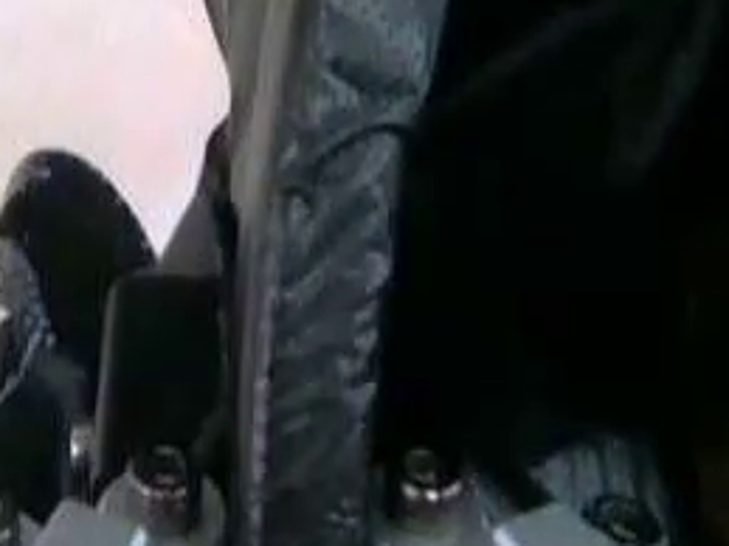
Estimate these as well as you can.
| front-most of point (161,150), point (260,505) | point (260,505) |
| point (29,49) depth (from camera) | 39.1 cm |
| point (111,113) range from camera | 43.9 cm |
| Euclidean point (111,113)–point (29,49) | 5.7 cm |
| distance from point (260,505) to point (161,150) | 40.2 cm |
